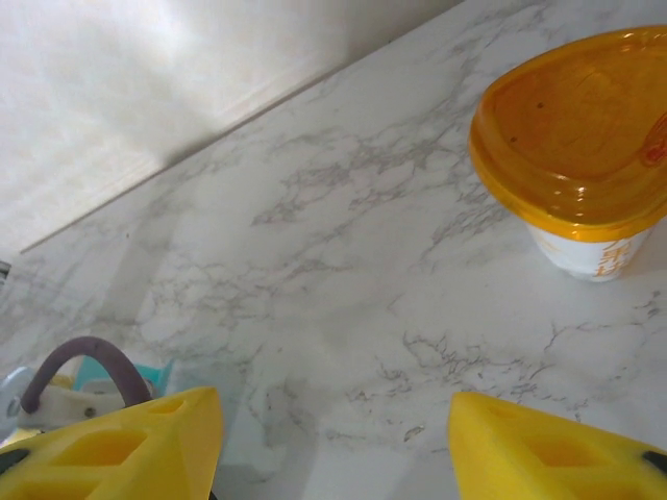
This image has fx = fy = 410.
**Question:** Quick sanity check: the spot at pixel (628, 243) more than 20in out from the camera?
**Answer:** no

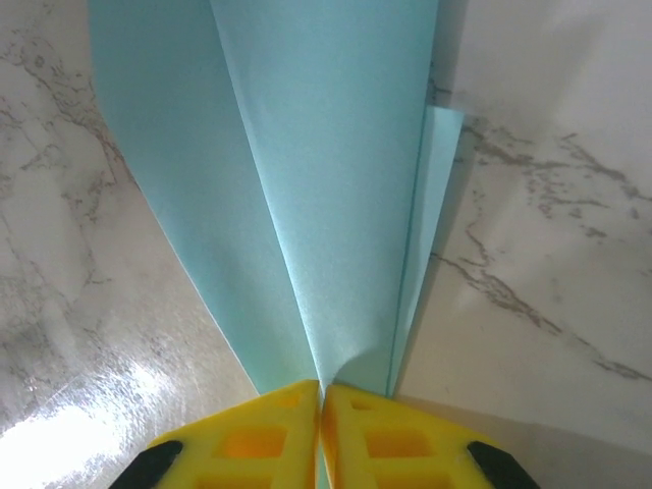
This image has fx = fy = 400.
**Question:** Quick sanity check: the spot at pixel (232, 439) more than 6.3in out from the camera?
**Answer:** no

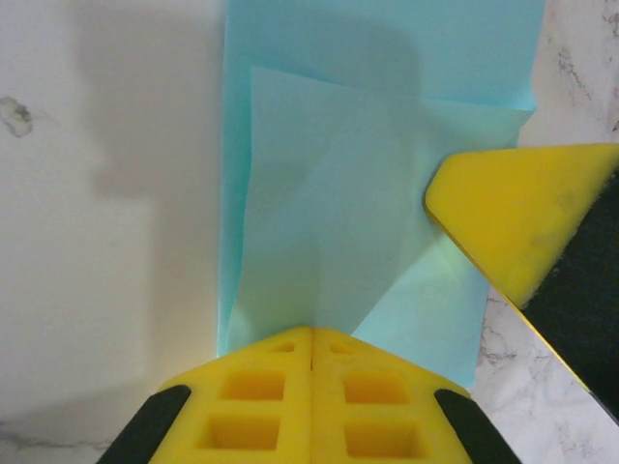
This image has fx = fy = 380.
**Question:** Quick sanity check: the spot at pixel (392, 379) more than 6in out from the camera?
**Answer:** no

